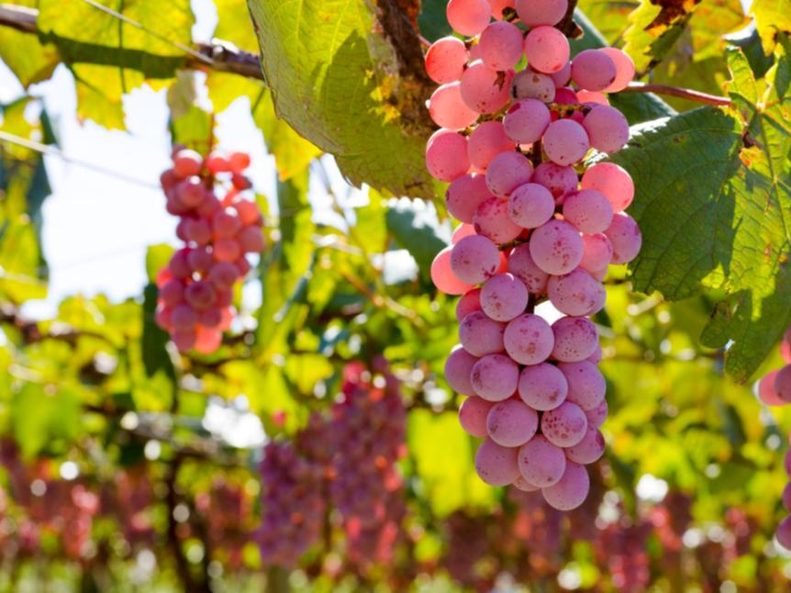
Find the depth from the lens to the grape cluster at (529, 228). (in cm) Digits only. 48
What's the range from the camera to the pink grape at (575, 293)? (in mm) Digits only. 482
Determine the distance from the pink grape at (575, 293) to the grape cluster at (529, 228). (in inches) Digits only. 1
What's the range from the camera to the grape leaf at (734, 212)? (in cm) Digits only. 55
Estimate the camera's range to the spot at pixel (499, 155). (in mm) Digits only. 492
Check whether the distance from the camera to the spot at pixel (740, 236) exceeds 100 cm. Nope.
